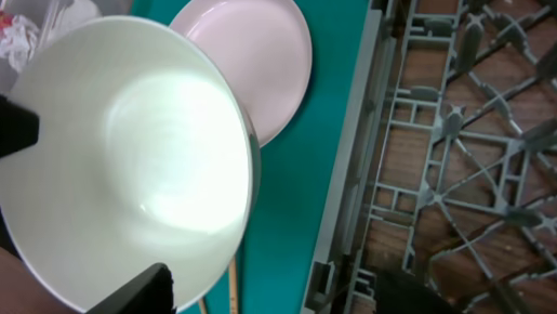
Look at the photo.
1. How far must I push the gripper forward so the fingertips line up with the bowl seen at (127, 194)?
Around 8.0cm forward.
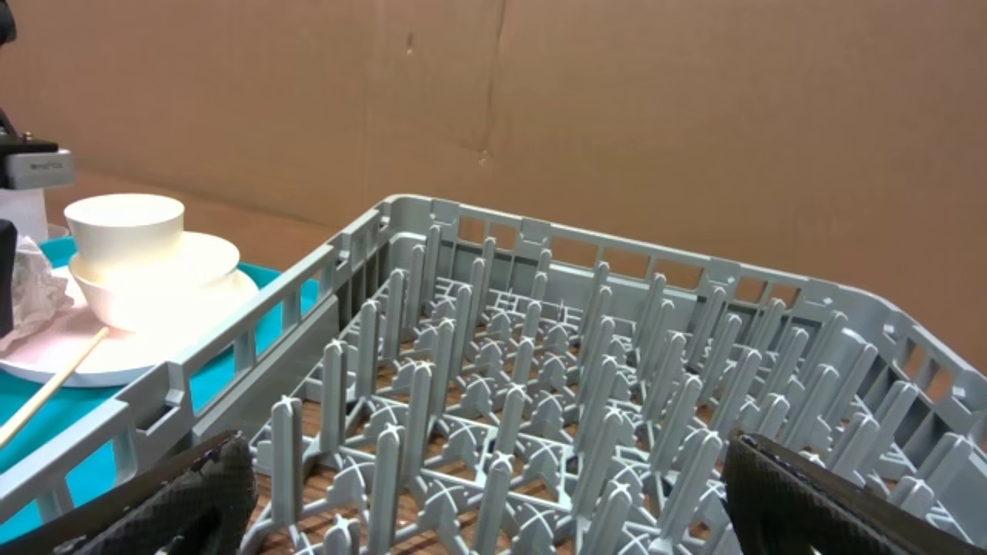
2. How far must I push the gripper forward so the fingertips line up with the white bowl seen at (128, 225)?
Around 27.2cm forward.
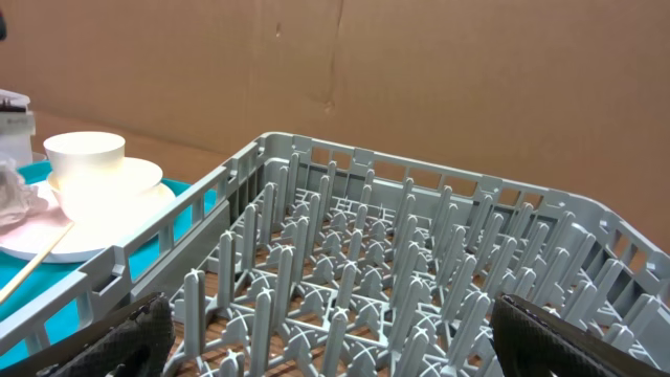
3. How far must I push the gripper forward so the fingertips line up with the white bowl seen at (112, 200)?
Around 26.1cm forward.
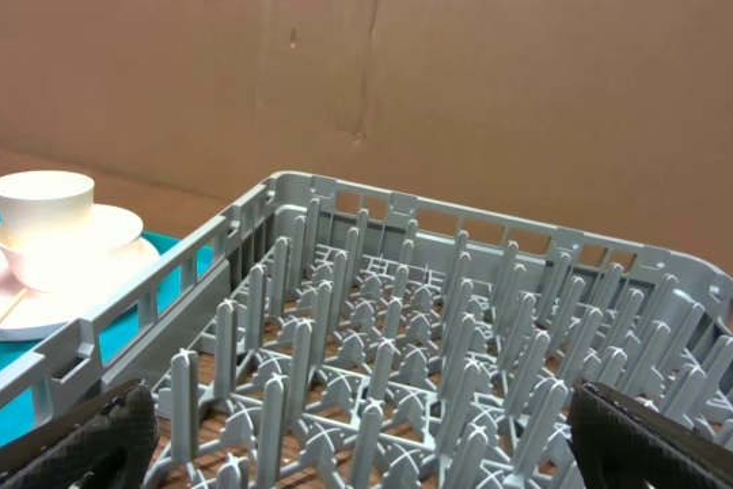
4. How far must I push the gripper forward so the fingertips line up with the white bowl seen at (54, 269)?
Around 25.0cm forward.
